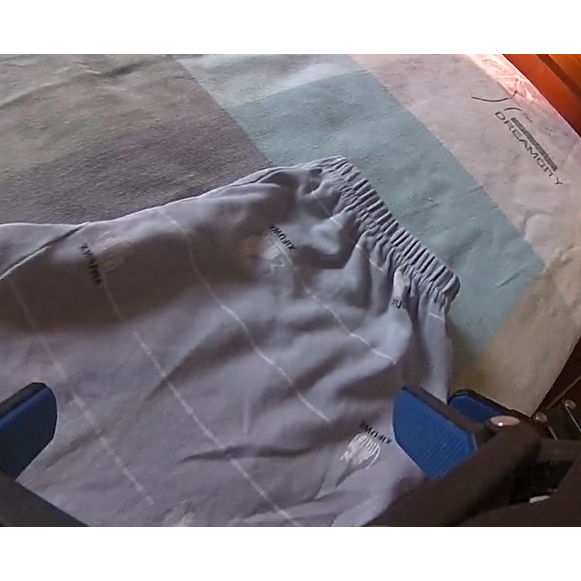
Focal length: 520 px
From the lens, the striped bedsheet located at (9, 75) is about 275 mm away.
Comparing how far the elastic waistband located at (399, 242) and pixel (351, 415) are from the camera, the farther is the elastic waistband located at (399, 242).
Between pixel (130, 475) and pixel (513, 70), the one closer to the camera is pixel (130, 475).
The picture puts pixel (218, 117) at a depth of 332 mm.
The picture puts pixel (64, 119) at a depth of 276 mm.
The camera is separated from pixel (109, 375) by 217 mm.
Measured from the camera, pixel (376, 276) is 302 mm away.
